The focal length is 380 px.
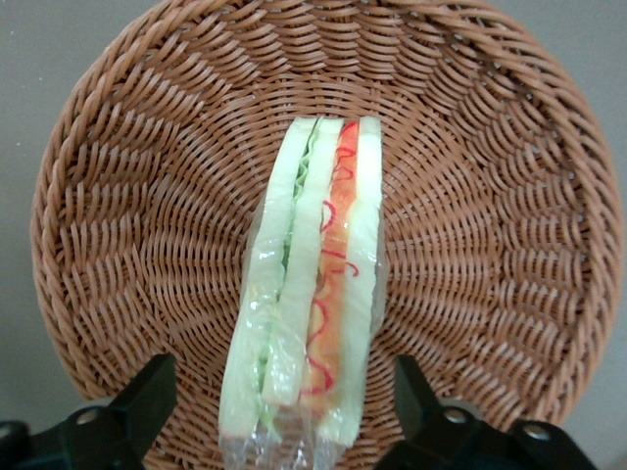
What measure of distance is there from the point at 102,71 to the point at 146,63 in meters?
0.020

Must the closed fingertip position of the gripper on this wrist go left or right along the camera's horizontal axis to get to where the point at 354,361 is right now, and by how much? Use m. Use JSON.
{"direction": "right", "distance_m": 0.025}

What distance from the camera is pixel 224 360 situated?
24.7 cm

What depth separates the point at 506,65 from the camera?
16.1 cm

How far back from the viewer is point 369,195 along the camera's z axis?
0.532ft

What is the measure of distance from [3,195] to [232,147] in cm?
16.3

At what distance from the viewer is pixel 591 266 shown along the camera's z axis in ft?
0.573

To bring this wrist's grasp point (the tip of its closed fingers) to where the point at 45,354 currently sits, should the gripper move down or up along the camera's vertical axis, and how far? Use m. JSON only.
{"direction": "down", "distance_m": 0.030}

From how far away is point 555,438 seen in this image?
0.094m

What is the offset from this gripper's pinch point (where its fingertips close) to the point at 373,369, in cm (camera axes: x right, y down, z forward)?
(4.9, 3.0, 7.7)

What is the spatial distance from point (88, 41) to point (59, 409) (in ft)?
0.835

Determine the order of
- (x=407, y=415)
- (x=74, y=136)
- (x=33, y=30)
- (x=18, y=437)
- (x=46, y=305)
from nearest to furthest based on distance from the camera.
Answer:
(x=18, y=437) < (x=407, y=415) < (x=74, y=136) < (x=46, y=305) < (x=33, y=30)

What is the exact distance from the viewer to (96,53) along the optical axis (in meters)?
0.228

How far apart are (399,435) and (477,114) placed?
0.192 m

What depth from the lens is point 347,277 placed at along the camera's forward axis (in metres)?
0.143

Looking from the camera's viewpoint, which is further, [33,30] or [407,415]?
[33,30]

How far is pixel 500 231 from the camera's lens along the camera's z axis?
0.723 feet

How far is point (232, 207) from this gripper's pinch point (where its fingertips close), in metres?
0.103

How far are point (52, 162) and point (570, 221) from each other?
0.254 meters

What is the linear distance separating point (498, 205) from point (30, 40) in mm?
294

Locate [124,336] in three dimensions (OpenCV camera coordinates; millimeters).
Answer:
(-116, 58, 229)

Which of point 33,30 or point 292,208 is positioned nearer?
point 292,208

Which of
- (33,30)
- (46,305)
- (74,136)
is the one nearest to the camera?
(74,136)

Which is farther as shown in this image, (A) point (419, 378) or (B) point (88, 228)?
(B) point (88, 228)

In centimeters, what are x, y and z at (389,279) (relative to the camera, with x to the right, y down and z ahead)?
(4.3, 2.3, 22.6)

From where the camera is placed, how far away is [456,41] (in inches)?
6.59

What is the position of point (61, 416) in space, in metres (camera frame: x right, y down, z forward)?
(-0.188, 0.130, 0.278)
